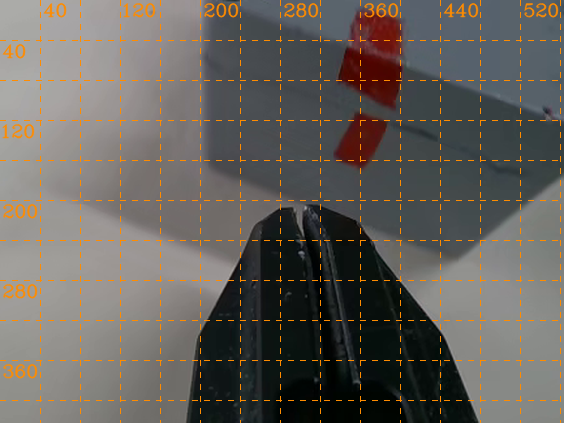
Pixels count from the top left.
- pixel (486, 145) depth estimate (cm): 10.3
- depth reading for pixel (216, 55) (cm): 10.3
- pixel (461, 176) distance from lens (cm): 11.2
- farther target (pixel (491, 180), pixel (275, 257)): pixel (491, 180)
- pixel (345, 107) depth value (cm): 10.5
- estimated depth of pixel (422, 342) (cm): 6.5
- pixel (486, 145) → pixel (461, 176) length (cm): 1.1
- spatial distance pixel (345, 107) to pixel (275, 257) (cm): 4.3
